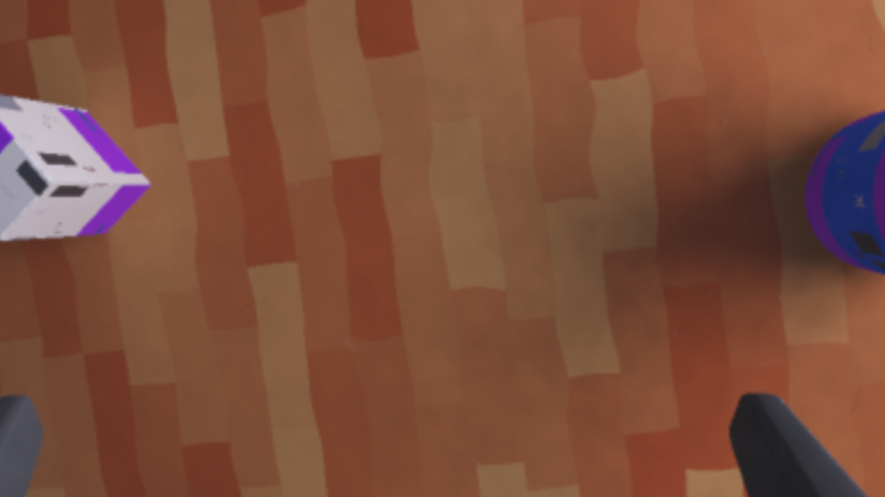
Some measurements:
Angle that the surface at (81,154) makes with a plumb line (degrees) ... 0
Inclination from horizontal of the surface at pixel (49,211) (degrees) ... 90
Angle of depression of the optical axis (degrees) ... 80
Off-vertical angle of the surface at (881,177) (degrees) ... 0
